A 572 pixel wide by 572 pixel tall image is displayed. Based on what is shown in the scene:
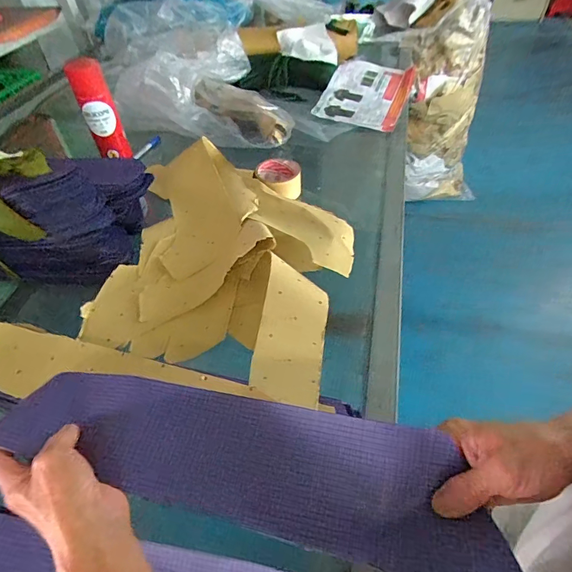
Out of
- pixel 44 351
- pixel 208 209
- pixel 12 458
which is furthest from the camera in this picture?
pixel 208 209

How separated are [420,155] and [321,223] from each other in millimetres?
1074

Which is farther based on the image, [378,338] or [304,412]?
[378,338]

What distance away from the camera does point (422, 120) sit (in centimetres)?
139.1

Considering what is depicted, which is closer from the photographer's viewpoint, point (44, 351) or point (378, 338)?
point (44, 351)

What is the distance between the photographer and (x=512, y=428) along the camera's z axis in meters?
0.321

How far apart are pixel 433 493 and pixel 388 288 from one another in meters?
0.606

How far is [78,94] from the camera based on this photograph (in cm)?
74.9

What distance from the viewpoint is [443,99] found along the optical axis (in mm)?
1336

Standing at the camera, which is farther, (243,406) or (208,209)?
(208,209)

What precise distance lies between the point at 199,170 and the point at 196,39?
52.1 cm

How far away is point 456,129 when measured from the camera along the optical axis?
1486 millimetres

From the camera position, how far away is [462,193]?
1.683 m

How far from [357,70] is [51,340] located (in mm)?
949

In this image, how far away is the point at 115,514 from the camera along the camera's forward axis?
0.298m

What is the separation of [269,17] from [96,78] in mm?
1014

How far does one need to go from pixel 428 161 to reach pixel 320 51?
726 millimetres

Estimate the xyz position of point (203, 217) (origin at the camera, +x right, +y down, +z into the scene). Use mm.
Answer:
(-137, -114, 645)

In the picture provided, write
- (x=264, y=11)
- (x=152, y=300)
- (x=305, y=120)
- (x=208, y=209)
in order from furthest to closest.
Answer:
(x=264, y=11)
(x=305, y=120)
(x=208, y=209)
(x=152, y=300)

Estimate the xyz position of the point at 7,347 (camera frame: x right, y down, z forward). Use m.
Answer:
(-0.372, 0.082, 0.517)

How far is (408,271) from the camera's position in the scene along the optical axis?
4.691ft

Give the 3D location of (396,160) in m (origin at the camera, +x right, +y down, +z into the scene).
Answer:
(0.232, -0.263, 0.812)

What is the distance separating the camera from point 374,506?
31.7 centimetres
